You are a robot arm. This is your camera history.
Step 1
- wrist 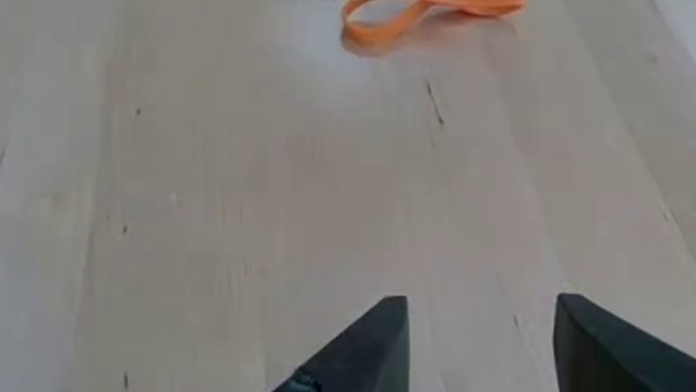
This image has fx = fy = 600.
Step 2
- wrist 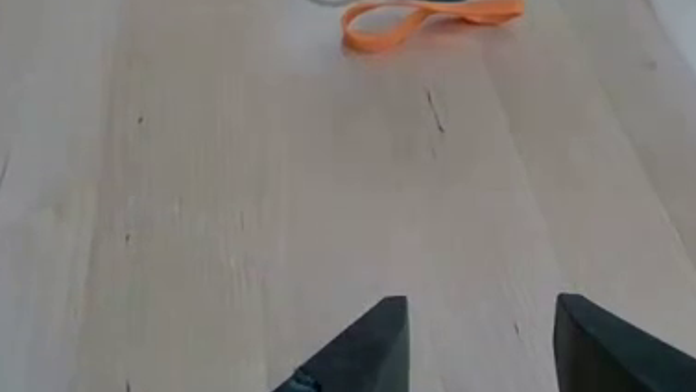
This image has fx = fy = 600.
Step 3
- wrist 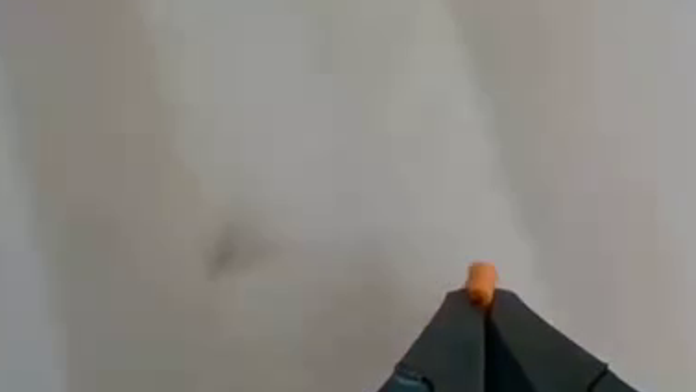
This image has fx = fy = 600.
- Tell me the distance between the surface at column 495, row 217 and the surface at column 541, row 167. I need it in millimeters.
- 23 millimeters
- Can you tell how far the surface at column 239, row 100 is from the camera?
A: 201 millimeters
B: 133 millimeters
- A
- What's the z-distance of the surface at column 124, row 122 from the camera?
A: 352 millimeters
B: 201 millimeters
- B
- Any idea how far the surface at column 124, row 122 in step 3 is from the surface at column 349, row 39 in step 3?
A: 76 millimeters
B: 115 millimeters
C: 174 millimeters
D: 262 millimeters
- A
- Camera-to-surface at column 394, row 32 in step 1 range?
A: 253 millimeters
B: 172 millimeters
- A
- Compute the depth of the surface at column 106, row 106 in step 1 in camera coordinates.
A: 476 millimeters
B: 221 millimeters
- B
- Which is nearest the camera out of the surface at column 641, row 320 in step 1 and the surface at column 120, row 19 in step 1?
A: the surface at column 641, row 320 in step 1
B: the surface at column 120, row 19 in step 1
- A
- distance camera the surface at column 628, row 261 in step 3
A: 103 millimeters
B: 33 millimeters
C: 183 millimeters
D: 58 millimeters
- C
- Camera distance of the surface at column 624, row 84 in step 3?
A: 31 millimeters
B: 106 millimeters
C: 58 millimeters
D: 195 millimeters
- D
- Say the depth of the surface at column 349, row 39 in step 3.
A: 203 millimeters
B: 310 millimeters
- A
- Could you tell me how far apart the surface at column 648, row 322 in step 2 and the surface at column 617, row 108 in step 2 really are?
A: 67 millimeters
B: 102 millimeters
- B
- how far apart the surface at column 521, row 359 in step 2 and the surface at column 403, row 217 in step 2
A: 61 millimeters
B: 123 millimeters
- A
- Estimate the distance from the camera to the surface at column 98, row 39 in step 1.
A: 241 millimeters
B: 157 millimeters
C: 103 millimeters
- A
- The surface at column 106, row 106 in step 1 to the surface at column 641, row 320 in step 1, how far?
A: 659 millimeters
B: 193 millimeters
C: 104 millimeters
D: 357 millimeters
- B
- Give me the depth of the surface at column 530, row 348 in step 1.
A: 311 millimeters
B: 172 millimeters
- B
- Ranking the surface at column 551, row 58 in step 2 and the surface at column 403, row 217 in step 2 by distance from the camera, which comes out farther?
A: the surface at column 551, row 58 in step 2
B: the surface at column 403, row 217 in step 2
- A
